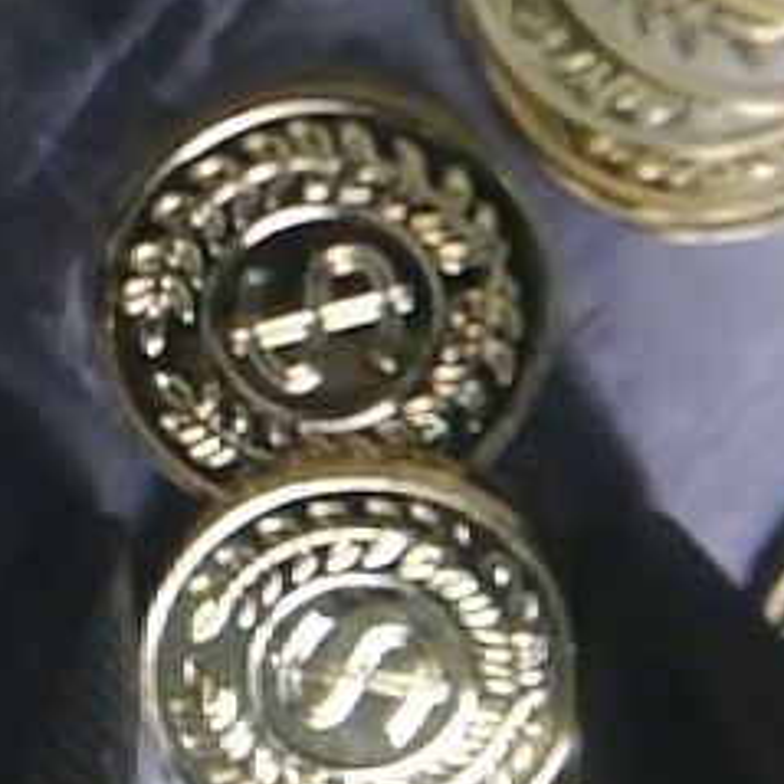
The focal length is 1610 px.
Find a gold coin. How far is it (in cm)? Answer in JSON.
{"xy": [359, 641], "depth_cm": 11.3}
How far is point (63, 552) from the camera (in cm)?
10.8
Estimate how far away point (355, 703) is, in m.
0.114
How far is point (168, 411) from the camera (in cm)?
11.0
